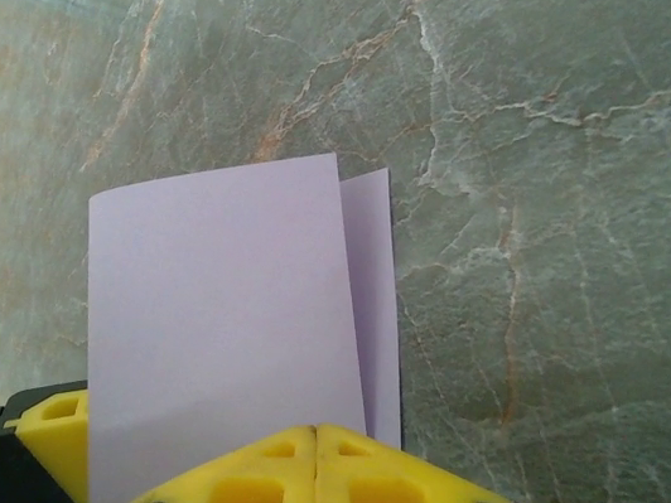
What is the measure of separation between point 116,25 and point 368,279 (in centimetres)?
21.4

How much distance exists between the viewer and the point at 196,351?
124 mm

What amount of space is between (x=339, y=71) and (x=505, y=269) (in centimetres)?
6.9

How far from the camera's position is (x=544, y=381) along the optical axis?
8.9 cm

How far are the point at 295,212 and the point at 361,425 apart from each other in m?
0.054

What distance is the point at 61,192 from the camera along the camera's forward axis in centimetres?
31.4

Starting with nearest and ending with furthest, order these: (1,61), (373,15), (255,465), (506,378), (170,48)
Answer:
1. (255,465)
2. (506,378)
3. (373,15)
4. (170,48)
5. (1,61)

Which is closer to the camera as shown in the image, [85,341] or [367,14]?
[367,14]

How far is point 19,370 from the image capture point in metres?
0.390

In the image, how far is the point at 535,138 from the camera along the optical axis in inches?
3.62

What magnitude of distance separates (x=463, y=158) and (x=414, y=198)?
0.014 meters

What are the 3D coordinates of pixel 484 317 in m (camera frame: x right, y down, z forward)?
(0.029, 0.013, 0.098)

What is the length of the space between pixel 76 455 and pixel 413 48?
0.488 feet

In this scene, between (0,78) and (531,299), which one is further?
(0,78)

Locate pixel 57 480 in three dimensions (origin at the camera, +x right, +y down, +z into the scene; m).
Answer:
(-0.086, 0.071, 0.146)

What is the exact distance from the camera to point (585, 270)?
0.085 meters

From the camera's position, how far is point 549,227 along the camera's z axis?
9.0cm

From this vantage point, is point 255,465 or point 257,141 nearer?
point 255,465

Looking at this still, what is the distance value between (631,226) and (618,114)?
1.9cm

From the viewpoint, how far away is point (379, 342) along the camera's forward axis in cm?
11.7

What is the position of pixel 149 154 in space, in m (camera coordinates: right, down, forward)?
(-0.082, -0.043, 0.215)

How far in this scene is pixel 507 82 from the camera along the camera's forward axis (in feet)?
0.316

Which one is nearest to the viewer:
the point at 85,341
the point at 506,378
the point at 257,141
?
the point at 506,378
